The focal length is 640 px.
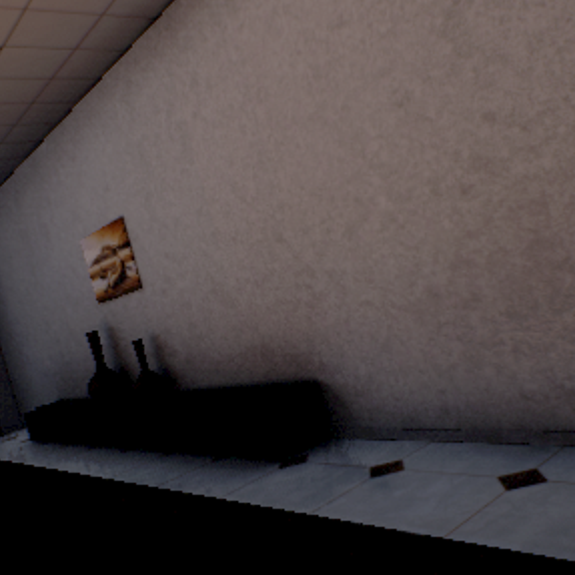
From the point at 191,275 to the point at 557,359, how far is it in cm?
290

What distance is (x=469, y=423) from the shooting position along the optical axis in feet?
10.4

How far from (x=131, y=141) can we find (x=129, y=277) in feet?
3.88

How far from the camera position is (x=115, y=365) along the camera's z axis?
6.33 meters

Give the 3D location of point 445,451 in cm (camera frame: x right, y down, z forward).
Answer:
(79, 83, 314)

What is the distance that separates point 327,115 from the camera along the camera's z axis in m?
3.51

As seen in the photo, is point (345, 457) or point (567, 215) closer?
point (567, 215)

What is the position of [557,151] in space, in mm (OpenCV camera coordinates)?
(1090, -540, 2594)

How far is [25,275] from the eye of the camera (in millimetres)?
7756

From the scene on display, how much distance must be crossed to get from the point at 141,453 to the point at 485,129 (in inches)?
145

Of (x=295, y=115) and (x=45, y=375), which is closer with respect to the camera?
(x=295, y=115)

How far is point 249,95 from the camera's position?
397cm

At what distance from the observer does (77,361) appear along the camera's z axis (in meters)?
7.08

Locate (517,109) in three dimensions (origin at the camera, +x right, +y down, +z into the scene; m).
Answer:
(0.96, -0.73, 2.69)

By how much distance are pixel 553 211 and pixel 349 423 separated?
1829mm

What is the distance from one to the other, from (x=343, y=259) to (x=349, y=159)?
1.82 feet

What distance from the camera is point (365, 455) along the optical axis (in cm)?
343

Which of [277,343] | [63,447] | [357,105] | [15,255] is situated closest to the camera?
[357,105]

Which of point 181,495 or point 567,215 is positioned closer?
point 567,215

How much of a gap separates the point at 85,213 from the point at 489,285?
169 inches

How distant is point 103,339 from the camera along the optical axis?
6.42m

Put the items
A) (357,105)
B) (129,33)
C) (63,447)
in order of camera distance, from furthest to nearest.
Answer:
1. (63,447)
2. (129,33)
3. (357,105)

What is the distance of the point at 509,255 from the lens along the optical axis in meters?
2.84
